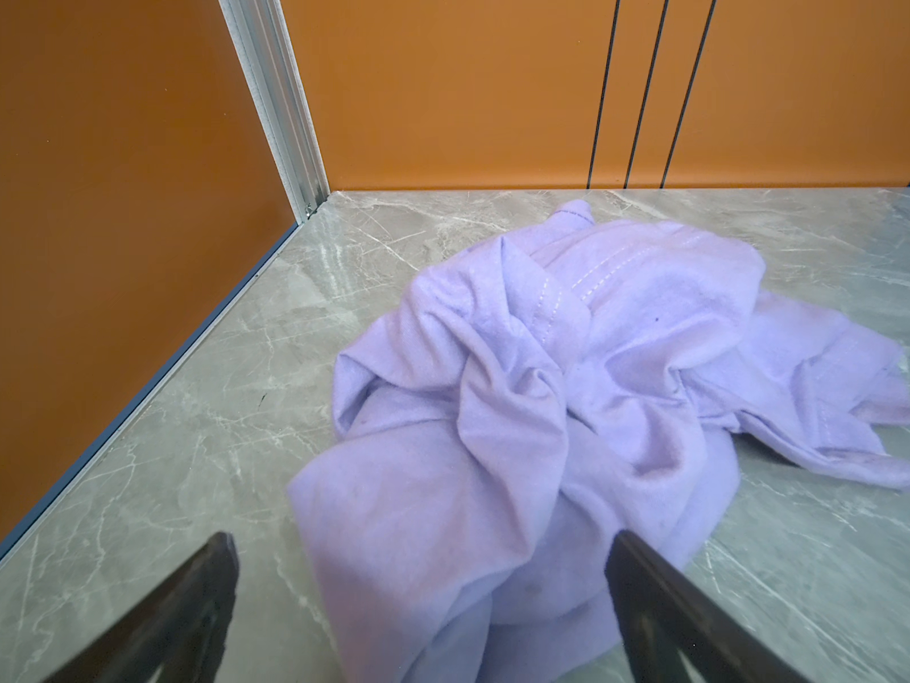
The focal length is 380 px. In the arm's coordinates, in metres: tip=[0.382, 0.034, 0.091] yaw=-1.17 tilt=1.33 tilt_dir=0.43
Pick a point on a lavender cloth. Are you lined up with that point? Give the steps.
Lavender cloth: at (542, 402)
Spot straight below the gripper: (431, 596)
Error right in the picture ≈ 0.041 m
Error up in the picture ≈ 0.048 m
Picture right, in the arm's axes = (cos(yaw), sin(yaw)) = (cos(-1.17), sin(-1.17)) = (0.390, -0.921)
Picture up, in the arm's axes = (-sin(yaw), cos(yaw)) = (0.921, 0.390)
Move = error right · picture right + error up · picture up = 0.041 · (0.390, -0.921) + 0.048 · (0.921, 0.390) = (0.060, -0.019) m
Target = tip + move = (0.382, 0.034) + (0.060, -0.019) = (0.442, 0.015) m
Distance to move = √(0.060² + (-0.019)²) = 0.063 m
Lined up (within 0.02 m)? 0.063 ≥ 0.02, so no
